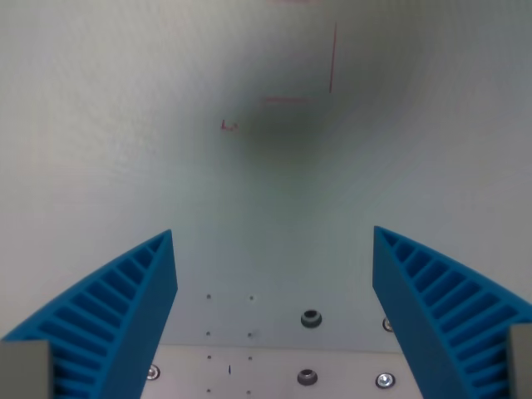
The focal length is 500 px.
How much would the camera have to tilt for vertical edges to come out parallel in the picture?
approximately 71 deg
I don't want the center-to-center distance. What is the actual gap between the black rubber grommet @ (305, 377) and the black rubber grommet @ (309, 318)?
approximately 1.6 inches
